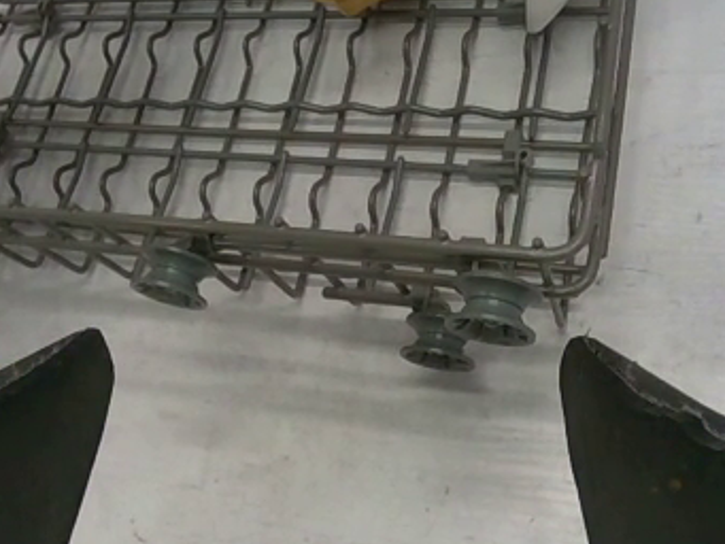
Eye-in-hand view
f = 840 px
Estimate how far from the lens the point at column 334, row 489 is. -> Close to 34.4 centimeters.
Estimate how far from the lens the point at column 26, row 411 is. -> Close to 11.3 centimeters.
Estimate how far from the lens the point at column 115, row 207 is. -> Close to 42.7 centimeters.
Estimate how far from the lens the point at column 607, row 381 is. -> Close to 12.2 centimeters.
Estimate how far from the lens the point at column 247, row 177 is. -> Close to 41.0 centimeters.
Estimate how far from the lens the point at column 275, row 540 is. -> Close to 34.4 centimeters.
